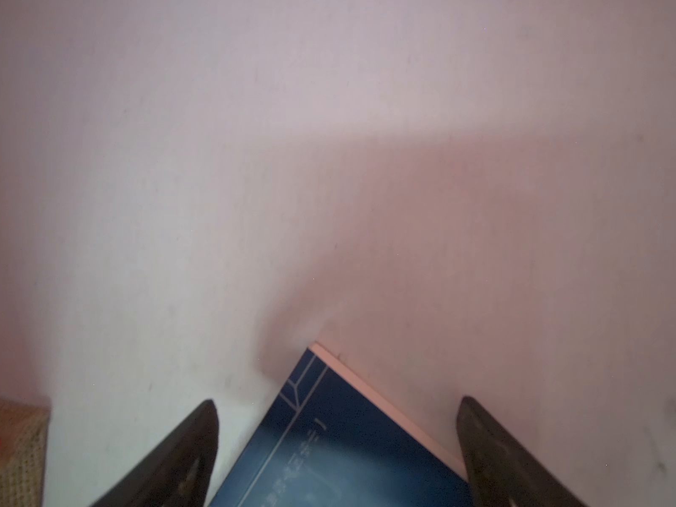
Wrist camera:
Prompt: depth of pixel (635, 427)
Response: Roughly 0.087 m.

Prompt: how far between pixel (442, 414) and pixel (568, 81)
Response: Roughly 0.115 m.

Prompt: How far away does pixel (568, 81) sit from the point where this was shot?
Response: Roughly 0.096 m.

Prompt: Work out which of pixel (279, 89) and pixel (636, 295) is closer to the camera.
Response: Pixel (636, 295).

